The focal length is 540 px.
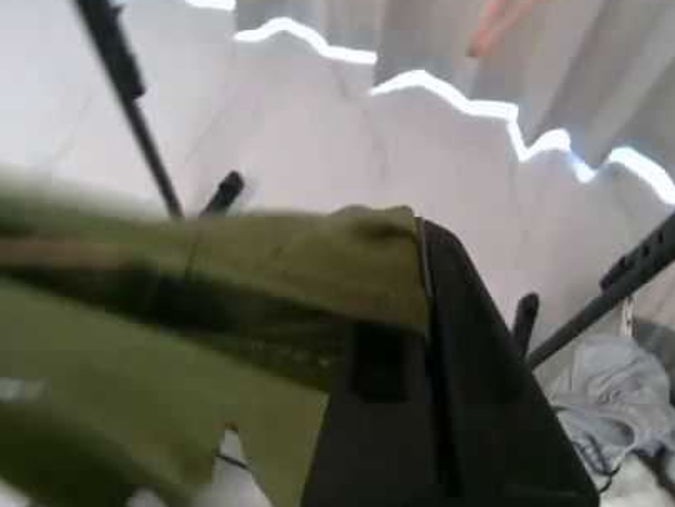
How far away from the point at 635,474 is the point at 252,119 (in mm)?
1116

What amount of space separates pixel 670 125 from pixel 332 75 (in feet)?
2.73

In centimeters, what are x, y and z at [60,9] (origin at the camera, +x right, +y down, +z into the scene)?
(-75.6, -67.0, 149.6)

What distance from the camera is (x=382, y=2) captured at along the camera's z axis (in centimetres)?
124.7

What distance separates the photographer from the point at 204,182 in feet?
4.18

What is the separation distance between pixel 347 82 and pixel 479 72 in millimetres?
341

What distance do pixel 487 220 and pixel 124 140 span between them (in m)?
0.89

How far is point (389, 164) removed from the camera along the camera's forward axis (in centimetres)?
130.5

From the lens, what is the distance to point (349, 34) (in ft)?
4.58

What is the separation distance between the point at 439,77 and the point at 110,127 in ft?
2.73

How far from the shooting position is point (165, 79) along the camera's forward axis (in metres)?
1.41

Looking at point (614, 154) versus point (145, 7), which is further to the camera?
point (145, 7)

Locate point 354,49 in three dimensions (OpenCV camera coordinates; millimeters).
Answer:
(46, -546, 1427)

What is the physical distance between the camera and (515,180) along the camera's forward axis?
128.9cm

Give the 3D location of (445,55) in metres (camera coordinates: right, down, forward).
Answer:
(0.272, -0.495, 1.324)

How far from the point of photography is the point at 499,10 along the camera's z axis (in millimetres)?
1134

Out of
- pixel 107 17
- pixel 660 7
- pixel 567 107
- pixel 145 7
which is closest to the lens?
pixel 107 17

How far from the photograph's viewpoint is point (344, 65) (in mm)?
1437

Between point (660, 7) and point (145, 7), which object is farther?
point (145, 7)

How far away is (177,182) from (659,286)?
1.01 metres

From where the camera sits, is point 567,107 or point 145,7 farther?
point 145,7

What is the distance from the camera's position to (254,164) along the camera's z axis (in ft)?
4.26

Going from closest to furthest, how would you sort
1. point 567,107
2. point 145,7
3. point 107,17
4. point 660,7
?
point 107,17, point 660,7, point 567,107, point 145,7
